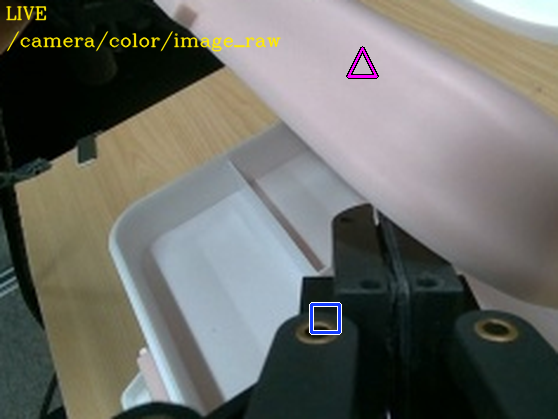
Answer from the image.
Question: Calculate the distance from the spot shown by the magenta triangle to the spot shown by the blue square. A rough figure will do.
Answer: about 0.04 m

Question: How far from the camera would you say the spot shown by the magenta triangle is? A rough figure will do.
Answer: about 0.09 m

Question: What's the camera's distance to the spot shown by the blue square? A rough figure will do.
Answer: about 0.07 m

